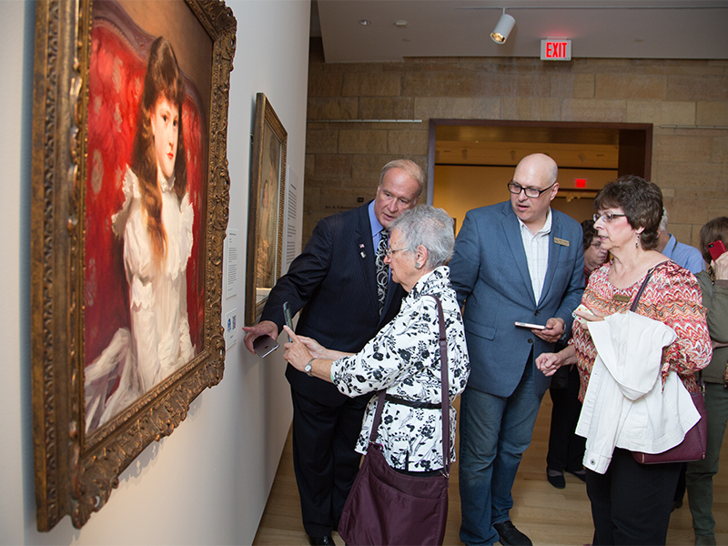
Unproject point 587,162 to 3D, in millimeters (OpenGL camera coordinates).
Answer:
(6177, 3059, -14327)

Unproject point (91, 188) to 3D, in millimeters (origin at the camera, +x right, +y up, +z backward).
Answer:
(-491, 152, -920)

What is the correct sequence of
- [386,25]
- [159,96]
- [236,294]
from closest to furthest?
[159,96]
[236,294]
[386,25]

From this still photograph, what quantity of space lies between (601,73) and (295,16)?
5.22m

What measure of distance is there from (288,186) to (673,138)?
6.18m

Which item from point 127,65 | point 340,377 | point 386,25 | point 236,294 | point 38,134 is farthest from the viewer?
point 386,25

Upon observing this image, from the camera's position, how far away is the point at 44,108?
2.57 feet

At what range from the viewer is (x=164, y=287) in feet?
4.43

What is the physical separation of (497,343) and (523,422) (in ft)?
1.88

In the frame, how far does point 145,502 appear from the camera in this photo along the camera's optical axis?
136 cm

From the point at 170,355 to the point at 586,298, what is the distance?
200cm

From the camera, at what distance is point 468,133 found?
310 inches

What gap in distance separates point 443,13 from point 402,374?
5.42 meters

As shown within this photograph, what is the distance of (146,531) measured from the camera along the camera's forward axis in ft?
4.51

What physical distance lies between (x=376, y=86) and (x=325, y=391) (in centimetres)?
571

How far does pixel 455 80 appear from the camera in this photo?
738 cm

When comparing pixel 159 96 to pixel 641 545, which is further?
pixel 641 545

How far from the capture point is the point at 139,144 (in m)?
1.14

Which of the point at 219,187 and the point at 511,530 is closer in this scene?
the point at 219,187

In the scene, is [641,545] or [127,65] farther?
[641,545]

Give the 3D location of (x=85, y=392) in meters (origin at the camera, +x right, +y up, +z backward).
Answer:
(-0.51, -0.22, -0.94)

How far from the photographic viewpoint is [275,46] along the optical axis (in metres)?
2.98

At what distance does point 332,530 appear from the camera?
10.5ft
